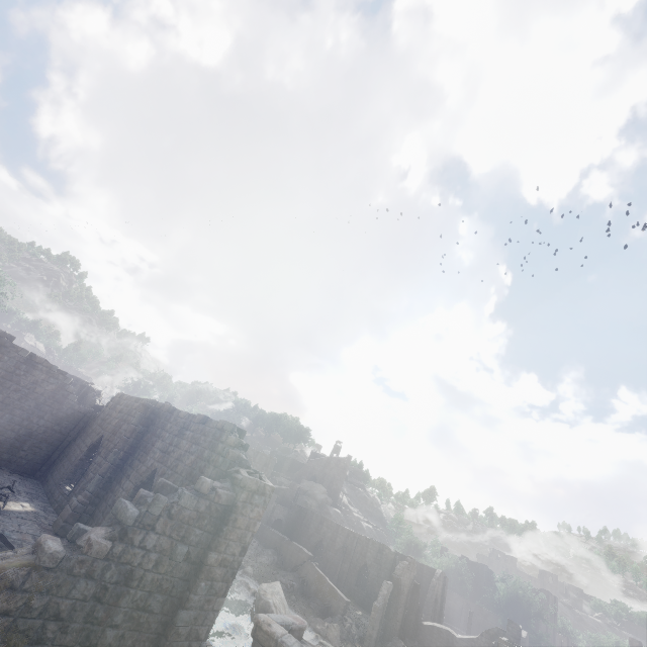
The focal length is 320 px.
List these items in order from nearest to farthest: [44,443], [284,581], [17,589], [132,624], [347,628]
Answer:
[17,589] → [132,624] → [44,443] → [347,628] → [284,581]

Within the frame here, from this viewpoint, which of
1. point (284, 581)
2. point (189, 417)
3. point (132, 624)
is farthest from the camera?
point (284, 581)

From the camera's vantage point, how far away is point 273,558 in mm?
39531

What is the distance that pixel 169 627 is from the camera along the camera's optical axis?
8883mm

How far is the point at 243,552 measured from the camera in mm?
10375

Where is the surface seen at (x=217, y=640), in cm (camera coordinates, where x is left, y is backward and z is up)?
(790, -2420, -2371)

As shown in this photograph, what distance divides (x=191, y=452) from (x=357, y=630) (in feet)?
106

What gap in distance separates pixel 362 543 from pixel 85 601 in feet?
150

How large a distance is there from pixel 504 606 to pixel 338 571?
33928mm

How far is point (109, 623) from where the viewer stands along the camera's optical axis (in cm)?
800

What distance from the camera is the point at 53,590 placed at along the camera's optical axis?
7.27 meters

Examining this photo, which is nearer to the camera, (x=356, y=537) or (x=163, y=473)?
(x=163, y=473)

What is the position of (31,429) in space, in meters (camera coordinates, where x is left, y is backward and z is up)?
(19.51, -21.64, -7.07)

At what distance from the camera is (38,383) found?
72.2 feet

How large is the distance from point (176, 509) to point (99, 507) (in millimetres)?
9364

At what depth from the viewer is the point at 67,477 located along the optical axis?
19.4 meters

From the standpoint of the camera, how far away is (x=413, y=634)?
36.4 m

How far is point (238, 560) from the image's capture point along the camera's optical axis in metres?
10.2

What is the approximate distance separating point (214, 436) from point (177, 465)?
2155 millimetres

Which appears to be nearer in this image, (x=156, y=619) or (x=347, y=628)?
(x=156, y=619)

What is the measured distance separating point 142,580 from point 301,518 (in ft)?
160

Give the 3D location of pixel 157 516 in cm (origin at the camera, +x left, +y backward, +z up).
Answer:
(457, -888, -529)

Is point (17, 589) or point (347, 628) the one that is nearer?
point (17, 589)
